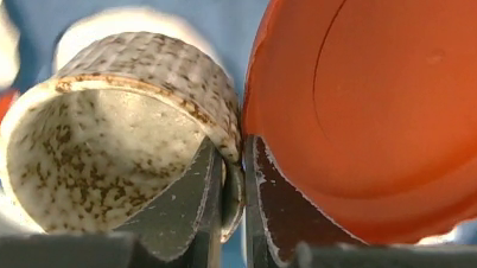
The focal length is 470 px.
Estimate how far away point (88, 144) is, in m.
0.155
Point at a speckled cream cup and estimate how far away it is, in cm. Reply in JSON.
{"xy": [99, 138], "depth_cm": 15.6}
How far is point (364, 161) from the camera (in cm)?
18.5
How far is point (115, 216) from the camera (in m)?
0.155
